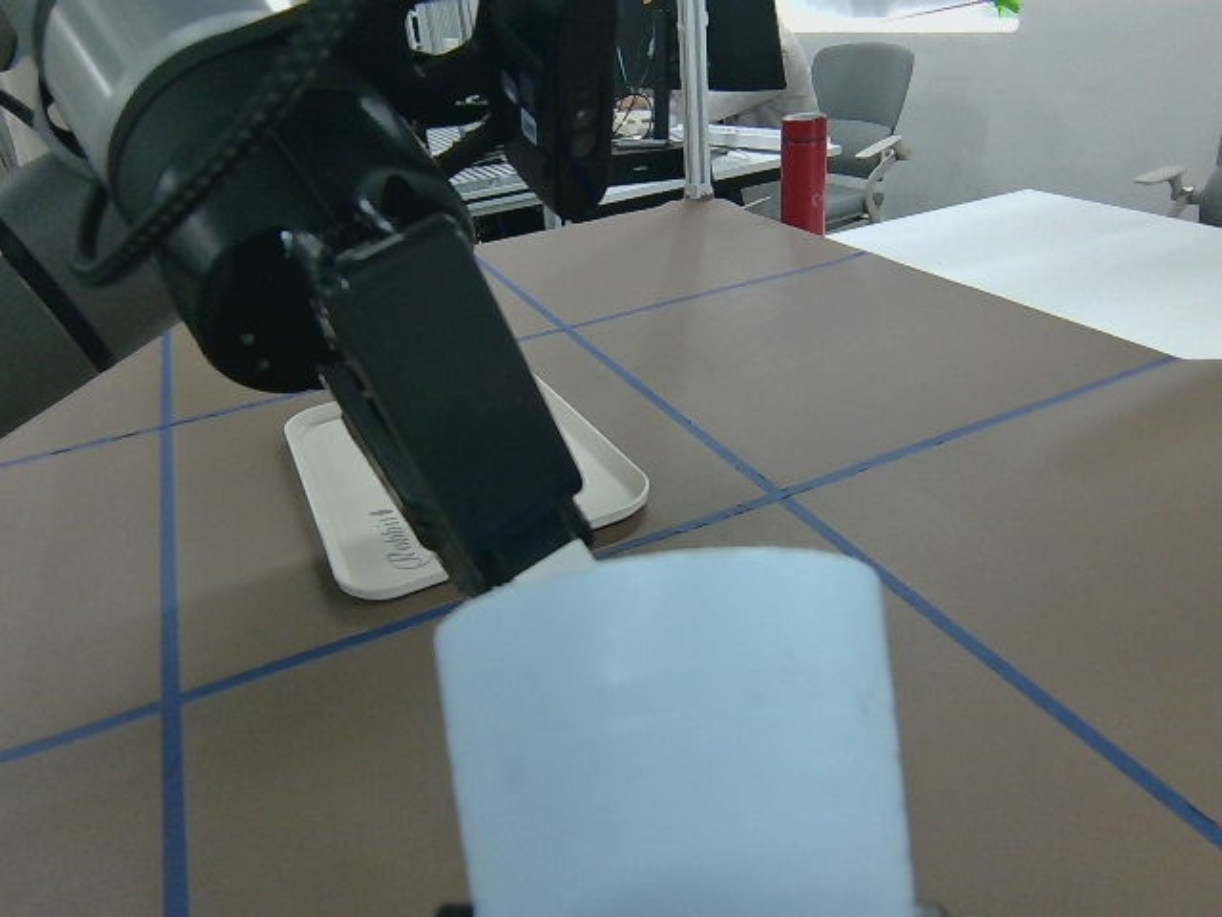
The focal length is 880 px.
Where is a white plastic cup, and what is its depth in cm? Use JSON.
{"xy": [673, 721], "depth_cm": 11.5}
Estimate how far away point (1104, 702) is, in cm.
42.6
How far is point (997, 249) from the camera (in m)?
1.372
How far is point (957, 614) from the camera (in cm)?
49.1
